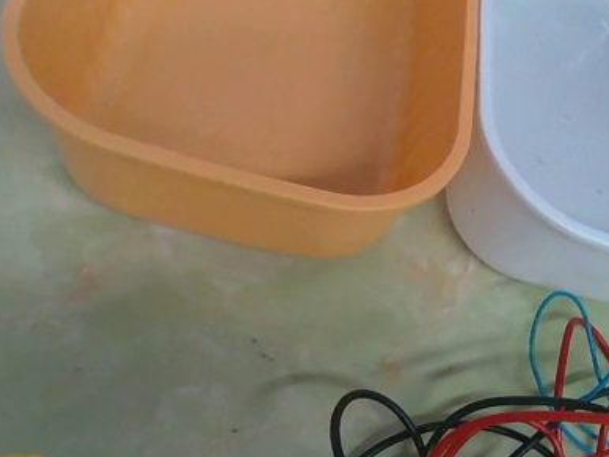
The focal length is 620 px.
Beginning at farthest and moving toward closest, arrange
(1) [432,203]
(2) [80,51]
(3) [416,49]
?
(3) [416,49], (1) [432,203], (2) [80,51]

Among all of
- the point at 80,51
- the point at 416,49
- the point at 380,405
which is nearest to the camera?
the point at 380,405

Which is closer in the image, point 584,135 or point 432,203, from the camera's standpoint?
point 432,203

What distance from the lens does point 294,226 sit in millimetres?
223

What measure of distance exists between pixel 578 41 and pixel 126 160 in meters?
0.295

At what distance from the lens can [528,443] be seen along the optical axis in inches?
8.94

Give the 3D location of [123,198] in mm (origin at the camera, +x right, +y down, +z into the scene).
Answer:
(-66, -11, 234)

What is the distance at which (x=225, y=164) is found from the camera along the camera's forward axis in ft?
0.891

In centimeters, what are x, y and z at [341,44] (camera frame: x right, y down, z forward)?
(2.0, -9.4, 32.2)

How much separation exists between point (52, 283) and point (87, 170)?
0.150 ft

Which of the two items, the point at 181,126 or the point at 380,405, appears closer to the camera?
the point at 380,405

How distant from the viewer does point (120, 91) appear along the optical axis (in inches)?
10.94

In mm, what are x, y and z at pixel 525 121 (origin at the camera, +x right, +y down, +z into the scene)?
(118, -57, 325)

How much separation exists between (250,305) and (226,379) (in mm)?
31

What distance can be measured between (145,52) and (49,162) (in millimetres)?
70

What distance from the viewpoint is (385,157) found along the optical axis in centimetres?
28.9

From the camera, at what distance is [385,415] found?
23.4 centimetres

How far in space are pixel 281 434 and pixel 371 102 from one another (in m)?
0.165

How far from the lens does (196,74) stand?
0.959 ft

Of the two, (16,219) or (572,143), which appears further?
(572,143)

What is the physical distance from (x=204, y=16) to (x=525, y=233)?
0.614ft

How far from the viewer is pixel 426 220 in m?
0.283

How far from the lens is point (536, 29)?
365 mm
